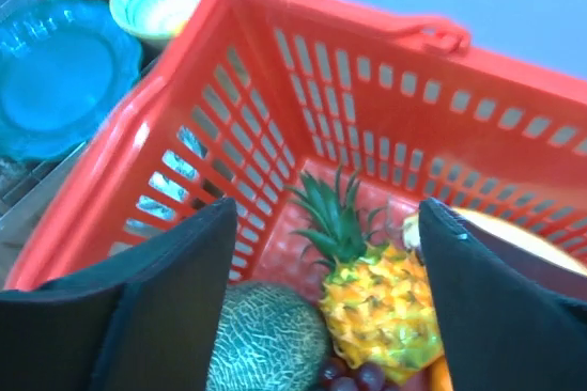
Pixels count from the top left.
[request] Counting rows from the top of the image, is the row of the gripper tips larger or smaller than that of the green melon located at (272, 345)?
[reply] Smaller.
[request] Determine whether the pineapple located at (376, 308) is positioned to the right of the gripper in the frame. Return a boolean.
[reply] True
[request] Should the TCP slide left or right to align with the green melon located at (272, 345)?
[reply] Left.
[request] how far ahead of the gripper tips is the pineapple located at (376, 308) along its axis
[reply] About 0.031 metres.
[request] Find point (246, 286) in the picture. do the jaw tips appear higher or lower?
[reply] Higher.
